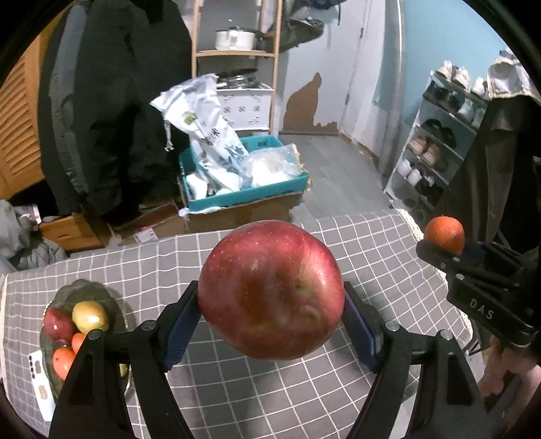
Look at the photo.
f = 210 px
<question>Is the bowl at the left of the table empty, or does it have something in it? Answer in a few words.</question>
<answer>it has fruit in it</answer>
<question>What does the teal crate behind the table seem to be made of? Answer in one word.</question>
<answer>plastic</answer>
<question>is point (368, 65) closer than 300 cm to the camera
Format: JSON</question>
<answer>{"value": true}</answer>
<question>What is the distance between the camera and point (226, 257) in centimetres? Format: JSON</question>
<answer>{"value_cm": 8.4}</answer>
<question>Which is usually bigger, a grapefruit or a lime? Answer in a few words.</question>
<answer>a grapefruit</answer>
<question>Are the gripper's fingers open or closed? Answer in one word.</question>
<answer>open</answer>
